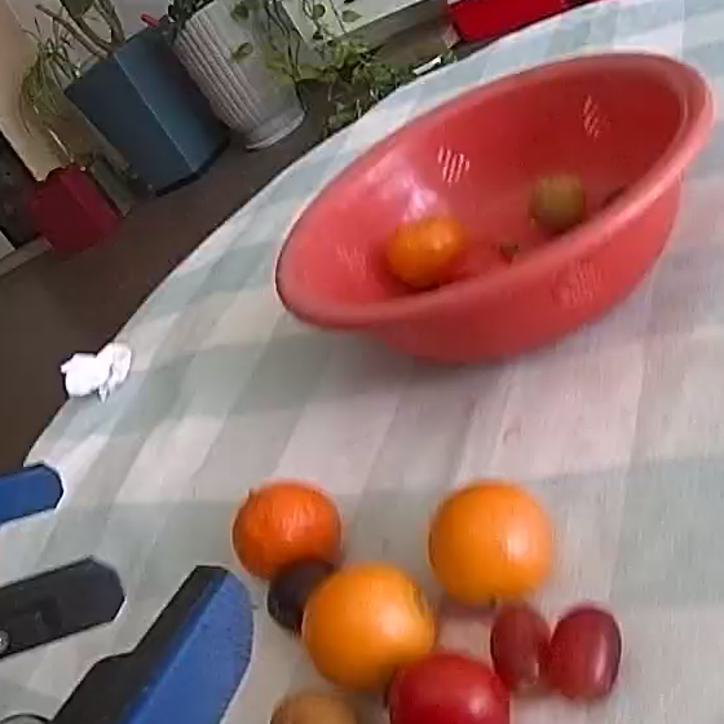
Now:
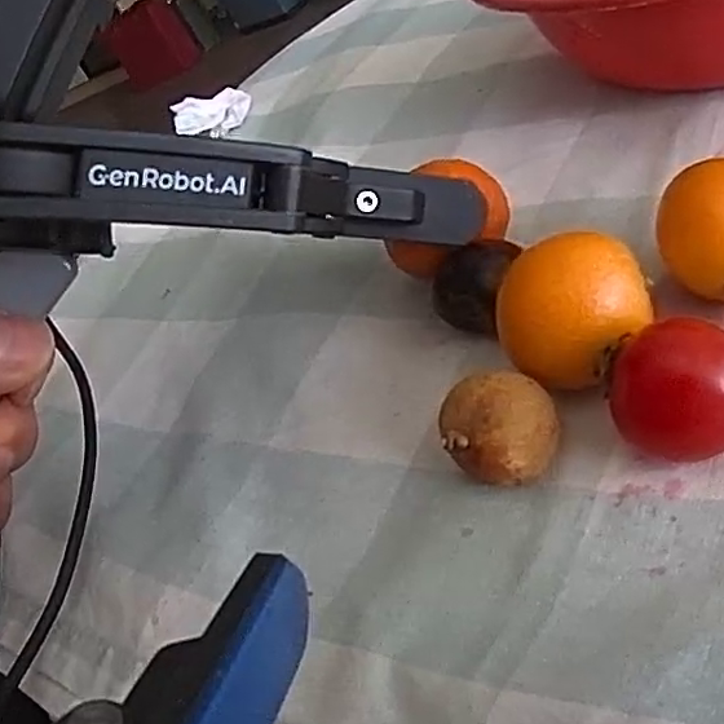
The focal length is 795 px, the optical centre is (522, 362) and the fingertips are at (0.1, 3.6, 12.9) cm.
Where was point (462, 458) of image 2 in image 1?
out of view
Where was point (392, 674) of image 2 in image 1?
out of view
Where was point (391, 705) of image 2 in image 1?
out of view
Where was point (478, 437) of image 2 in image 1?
out of view
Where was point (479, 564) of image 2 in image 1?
out of view
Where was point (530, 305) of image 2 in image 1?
[327, 639]
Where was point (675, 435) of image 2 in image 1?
out of view
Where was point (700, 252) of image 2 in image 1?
[464, 577]
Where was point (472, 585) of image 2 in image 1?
out of view
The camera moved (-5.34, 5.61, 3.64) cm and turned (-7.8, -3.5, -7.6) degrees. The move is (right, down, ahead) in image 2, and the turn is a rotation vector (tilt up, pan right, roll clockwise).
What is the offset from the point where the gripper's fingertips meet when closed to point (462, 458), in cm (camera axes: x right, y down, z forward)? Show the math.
In image 1: out of view, so can't triangulate
Estimated depth ≈ 18.2 cm
Right of the camera = (x - centre x) × depth / focal length = (462 - 522) × 18.2 / 795 = -1.4 cm
Down from the camera = (y - centre y) × depth / focal length = (458 - 362) × 18.2 / 795 = 2.2 cm
From the fingertips = (right, down, depth) - fingertips = (-1.4, 2.2, 18.2) - (0.1, 3.6, 12.9) = (-1.5, -1.4, 5.3) cm
Between the fingers? no
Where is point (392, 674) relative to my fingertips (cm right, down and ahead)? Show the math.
In image 1: out of view, so can't triangulate
Estimated depth ≈ 16.1 cm
Right of the camera ≈ -2.8 cm
Down from the camera ≈ 6.8 cm
From the fingertips = (right, down, depth) - fingertips = (-2.8, 6.8, 16.1) - (0.1, 3.6, 12.9) = (-2.9, 3.2, 3.2) cm
Between the fingers? no
